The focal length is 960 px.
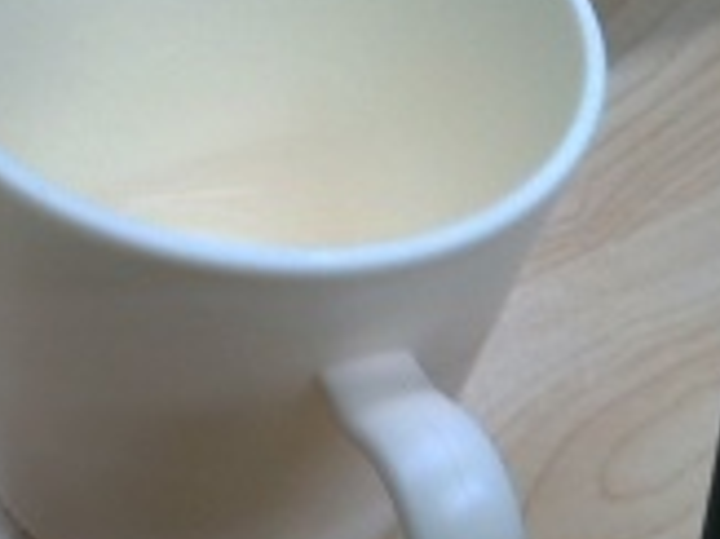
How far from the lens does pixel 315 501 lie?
128mm

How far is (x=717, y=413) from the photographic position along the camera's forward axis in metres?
0.207

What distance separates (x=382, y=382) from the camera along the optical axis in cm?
10.0

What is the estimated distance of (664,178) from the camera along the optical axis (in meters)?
0.250

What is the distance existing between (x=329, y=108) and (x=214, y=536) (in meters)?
0.074

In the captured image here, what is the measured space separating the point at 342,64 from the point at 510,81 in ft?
0.105

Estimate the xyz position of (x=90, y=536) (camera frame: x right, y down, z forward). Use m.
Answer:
(-0.040, 0.040, 0.137)

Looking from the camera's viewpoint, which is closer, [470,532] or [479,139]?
[470,532]

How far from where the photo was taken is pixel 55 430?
0.394 ft

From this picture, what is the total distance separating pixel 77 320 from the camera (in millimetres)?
100

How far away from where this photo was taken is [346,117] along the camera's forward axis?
164 millimetres

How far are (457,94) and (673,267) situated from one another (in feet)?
0.342

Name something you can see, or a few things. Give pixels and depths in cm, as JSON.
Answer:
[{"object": "handle", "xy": [426, 536], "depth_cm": 8.8}]

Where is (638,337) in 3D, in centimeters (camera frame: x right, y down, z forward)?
(5.8, 1.5, 21.6)

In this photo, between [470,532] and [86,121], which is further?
[86,121]

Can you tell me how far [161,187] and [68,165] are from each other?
0.020 meters

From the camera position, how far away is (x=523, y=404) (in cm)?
19.8

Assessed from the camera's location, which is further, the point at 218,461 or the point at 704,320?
the point at 704,320
